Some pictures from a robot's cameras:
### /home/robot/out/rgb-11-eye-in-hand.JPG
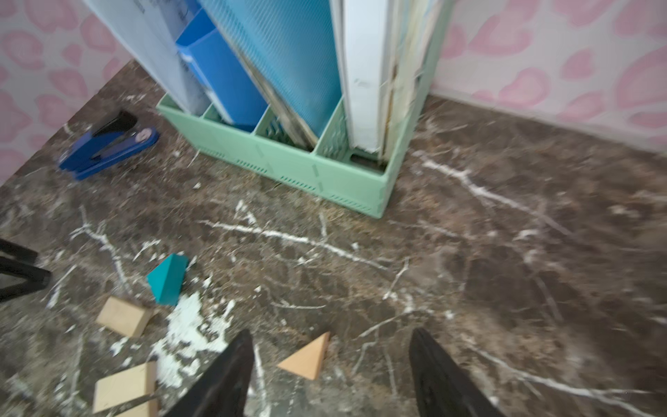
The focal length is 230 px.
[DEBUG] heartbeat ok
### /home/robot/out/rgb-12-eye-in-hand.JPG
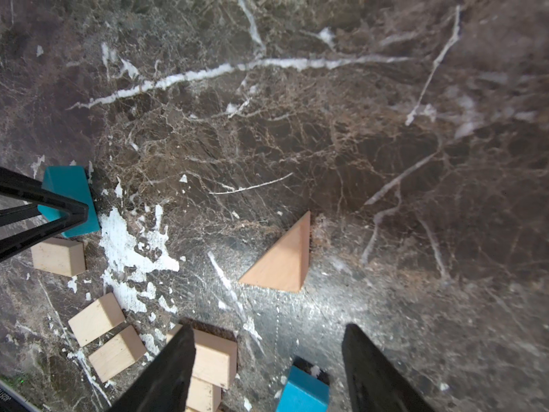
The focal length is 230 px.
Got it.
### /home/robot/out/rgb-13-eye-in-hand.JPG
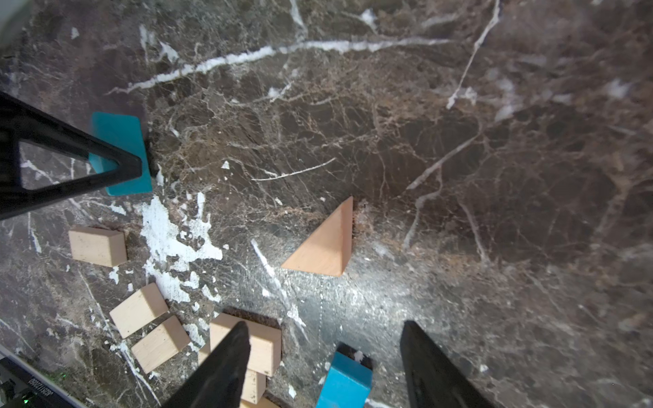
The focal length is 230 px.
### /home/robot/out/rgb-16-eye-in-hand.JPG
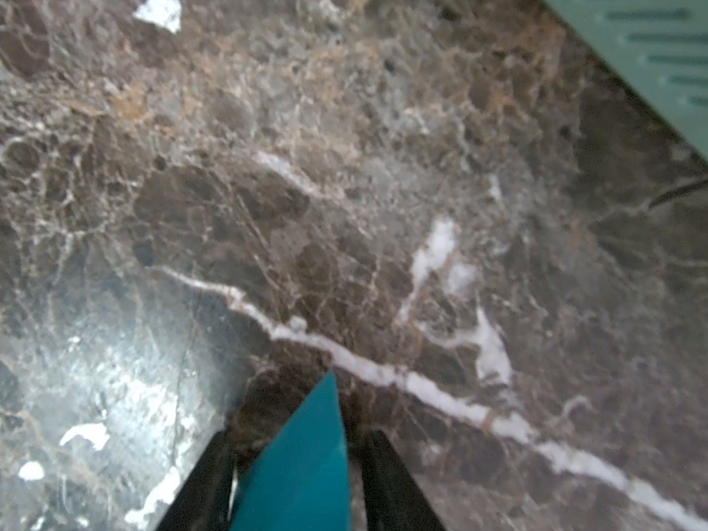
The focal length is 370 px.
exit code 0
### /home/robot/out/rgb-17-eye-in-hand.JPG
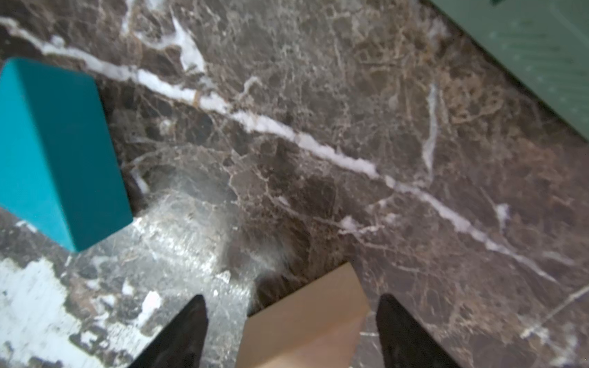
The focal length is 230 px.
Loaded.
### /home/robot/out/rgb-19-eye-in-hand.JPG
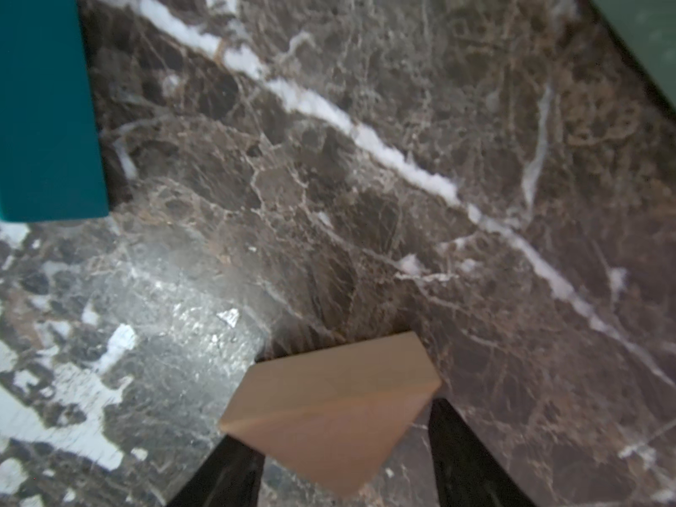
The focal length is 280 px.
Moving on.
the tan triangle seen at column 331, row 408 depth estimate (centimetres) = 7
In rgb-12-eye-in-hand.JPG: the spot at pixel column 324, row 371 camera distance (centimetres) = 17
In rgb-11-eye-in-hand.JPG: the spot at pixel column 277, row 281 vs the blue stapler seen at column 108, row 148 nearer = spot at pixel column 277, row 281
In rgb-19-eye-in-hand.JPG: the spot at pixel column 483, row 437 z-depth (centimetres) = 11
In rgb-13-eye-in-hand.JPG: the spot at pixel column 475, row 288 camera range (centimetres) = 14
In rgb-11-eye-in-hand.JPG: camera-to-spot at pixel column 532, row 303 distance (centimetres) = 25
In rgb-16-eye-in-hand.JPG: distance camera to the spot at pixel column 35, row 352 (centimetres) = 9
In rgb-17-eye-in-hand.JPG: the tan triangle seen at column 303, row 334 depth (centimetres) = 9
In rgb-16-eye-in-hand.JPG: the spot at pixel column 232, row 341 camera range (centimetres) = 9
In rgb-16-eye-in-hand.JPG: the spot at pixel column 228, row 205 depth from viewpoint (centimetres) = 9
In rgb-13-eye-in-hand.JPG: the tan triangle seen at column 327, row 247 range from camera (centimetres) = 13
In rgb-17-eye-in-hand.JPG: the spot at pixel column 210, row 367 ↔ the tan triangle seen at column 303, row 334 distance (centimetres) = 7
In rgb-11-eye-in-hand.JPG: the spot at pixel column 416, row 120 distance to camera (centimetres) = 35
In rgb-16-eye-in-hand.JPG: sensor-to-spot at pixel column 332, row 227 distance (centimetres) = 9
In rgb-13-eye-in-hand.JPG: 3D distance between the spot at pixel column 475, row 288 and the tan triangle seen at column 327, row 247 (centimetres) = 9
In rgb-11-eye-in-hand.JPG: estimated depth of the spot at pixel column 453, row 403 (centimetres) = 6
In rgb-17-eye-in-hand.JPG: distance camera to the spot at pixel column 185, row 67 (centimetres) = 9
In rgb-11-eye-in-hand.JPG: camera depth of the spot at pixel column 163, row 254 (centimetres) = 33
